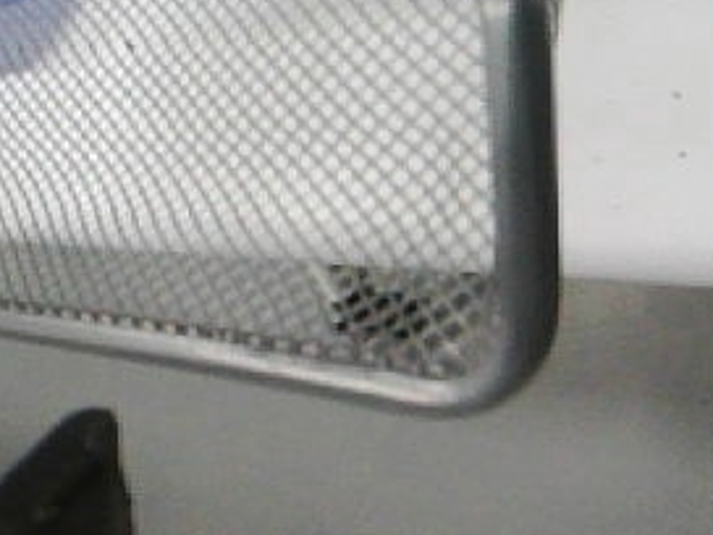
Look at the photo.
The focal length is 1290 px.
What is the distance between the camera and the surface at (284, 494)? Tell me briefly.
In camera coordinates, the surface at (284, 494) has a depth of 1.48m.
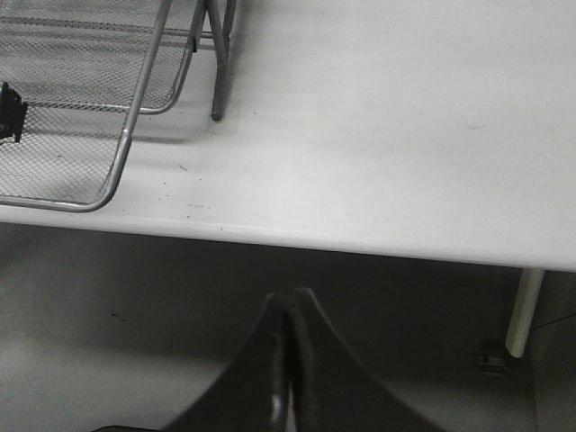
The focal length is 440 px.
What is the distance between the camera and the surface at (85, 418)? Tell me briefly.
In camera coordinates, the surface at (85, 418) has a depth of 1.03m.
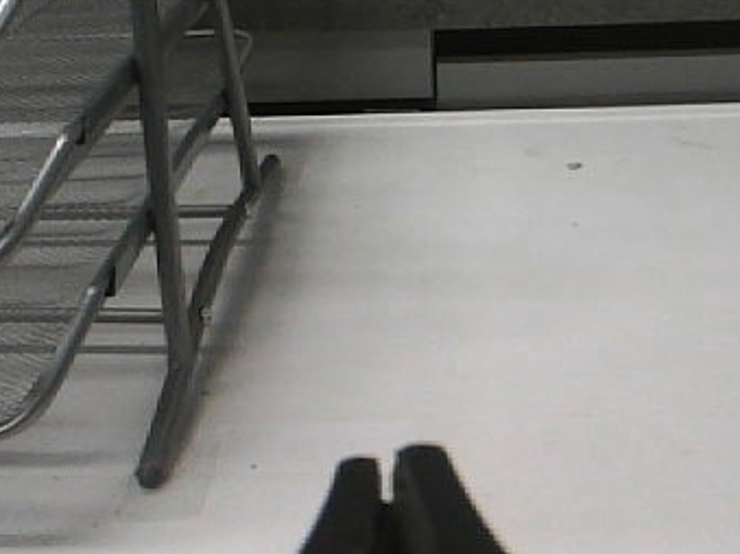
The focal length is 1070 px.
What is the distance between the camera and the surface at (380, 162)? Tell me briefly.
In camera coordinates, the surface at (380, 162) has a depth of 0.63m.
